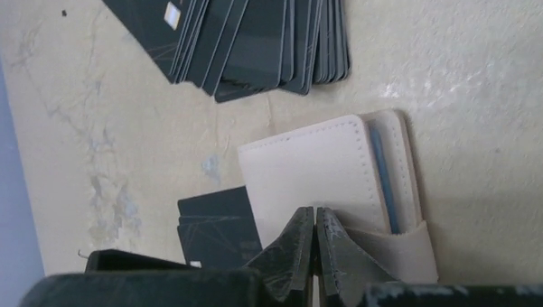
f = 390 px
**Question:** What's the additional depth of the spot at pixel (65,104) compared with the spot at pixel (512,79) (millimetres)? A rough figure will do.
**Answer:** Approx. 195 millimetres.

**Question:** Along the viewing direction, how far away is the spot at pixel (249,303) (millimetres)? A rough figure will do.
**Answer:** Approx. 33 millimetres.

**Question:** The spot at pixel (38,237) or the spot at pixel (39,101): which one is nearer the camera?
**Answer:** The spot at pixel (39,101).

